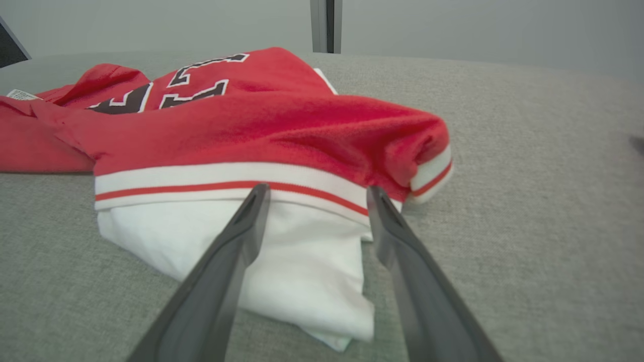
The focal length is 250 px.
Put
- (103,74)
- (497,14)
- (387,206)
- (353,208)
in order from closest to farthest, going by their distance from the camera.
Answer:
(387,206) < (353,208) < (103,74) < (497,14)

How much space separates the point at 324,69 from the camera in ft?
0.894

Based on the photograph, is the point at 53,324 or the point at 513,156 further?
the point at 513,156

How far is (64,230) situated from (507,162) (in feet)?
0.891

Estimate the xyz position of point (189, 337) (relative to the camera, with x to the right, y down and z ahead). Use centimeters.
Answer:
(-2.9, 3.6, 5.4)

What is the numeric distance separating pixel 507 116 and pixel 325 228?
0.188 meters

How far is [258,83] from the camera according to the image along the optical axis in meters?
0.139

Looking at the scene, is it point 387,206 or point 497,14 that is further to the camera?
point 497,14

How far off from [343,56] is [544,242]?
28.8cm

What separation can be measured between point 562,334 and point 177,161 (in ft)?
0.601

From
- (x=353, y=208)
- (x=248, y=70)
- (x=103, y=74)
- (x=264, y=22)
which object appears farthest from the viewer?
(x=264, y=22)

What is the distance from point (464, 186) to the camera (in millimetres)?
143

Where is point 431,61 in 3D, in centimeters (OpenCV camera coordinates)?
(13.6, -14.3, 29.7)

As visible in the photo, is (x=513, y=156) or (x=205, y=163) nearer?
(x=205, y=163)

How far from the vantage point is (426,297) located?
63 mm

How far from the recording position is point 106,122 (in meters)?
0.138

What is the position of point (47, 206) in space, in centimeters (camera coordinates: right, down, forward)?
(-17.1, 1.8, 14.5)

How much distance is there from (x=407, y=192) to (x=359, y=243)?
0.116ft

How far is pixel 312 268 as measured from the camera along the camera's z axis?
10.3 centimetres

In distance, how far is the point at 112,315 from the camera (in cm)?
10.3

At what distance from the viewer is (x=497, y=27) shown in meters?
0.498

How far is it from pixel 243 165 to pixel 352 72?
199 mm

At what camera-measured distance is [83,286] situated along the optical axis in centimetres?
11.2
